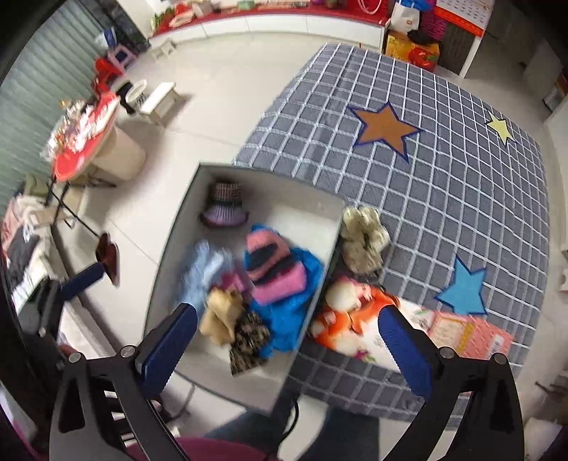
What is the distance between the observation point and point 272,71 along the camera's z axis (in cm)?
112.2

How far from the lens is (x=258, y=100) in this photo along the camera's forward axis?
1.083 metres

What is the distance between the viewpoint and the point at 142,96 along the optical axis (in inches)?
42.39

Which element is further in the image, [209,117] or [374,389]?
[209,117]

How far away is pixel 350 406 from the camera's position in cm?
26.3

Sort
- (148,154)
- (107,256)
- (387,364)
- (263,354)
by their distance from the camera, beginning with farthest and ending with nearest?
(148,154)
(107,256)
(263,354)
(387,364)

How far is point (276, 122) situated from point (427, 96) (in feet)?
1.192

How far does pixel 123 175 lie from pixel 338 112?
1.359 m

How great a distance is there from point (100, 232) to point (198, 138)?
0.959m

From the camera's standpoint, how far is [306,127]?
36.4 cm

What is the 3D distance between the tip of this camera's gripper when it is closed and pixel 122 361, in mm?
97

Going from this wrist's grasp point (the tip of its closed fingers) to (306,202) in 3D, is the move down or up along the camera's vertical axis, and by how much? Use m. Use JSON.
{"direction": "up", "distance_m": 0.092}

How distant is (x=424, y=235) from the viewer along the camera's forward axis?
302 mm

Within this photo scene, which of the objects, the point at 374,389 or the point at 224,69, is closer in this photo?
the point at 374,389

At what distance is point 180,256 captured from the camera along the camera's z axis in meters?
0.290

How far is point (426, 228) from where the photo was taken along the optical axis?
0.994ft

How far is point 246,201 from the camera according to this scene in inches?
13.74

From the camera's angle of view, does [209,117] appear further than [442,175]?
Yes

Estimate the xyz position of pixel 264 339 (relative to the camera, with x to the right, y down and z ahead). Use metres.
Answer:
(-0.027, 0.119, 0.250)

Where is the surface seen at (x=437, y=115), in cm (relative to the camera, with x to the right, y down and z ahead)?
(32.6, -27.4, 33.0)

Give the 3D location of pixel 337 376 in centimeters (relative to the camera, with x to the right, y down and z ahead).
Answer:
(7.8, 20.3, 28.1)

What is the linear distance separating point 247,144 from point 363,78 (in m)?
0.314

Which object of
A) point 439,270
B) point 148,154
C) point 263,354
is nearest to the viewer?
point 263,354

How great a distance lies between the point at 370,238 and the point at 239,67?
1613mm

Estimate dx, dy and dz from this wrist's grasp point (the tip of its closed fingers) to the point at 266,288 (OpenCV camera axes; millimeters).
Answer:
(-25, 19, 132)

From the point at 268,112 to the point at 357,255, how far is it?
31.9cm

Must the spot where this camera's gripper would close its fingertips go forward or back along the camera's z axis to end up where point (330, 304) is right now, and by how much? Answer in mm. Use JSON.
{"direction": "forward", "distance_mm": 119}
